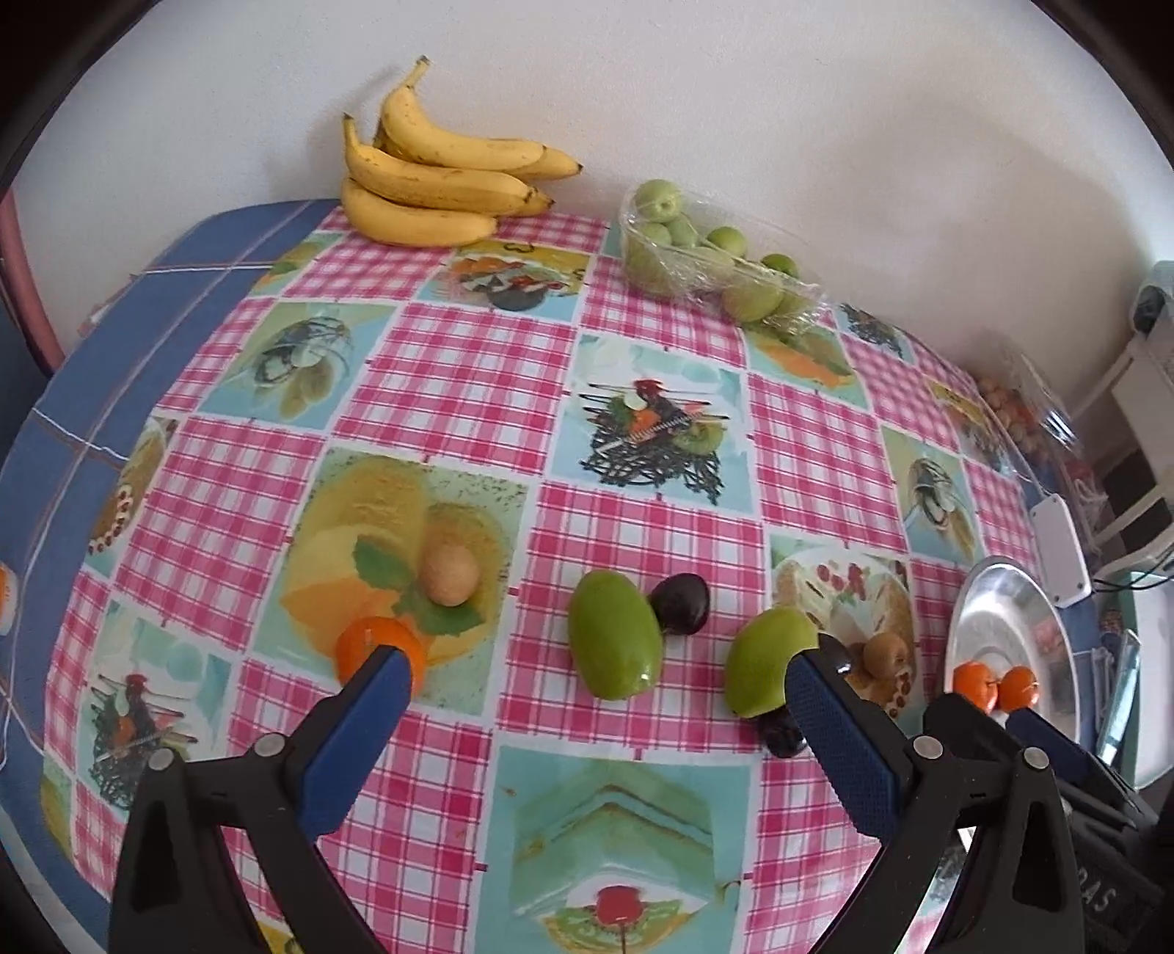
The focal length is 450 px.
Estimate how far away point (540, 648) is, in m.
0.18
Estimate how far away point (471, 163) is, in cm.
27.2
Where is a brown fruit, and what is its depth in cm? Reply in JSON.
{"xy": [886, 654], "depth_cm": 19.0}
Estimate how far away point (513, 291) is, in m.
0.29
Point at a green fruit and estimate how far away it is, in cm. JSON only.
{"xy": [617, 643], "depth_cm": 16.2}
